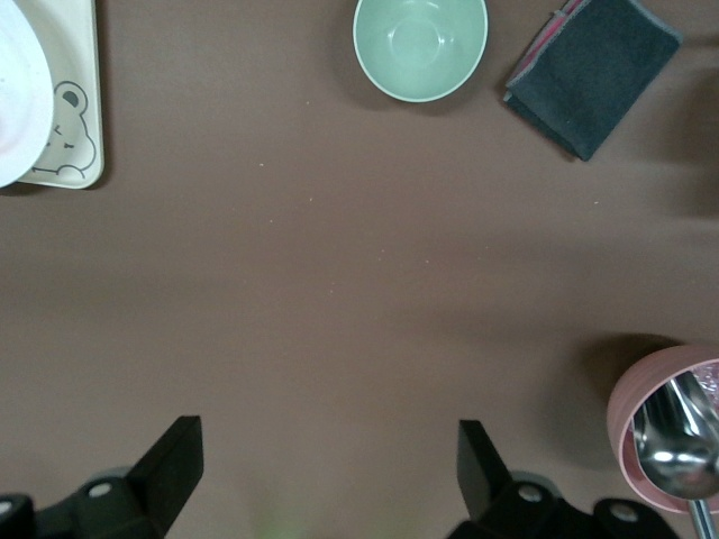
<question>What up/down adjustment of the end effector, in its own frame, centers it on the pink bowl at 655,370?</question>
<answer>It's 81mm down.</answer>
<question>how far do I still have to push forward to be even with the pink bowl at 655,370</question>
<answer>289mm in the pointing direction.</answer>
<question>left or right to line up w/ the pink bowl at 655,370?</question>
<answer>I'd say right.</answer>
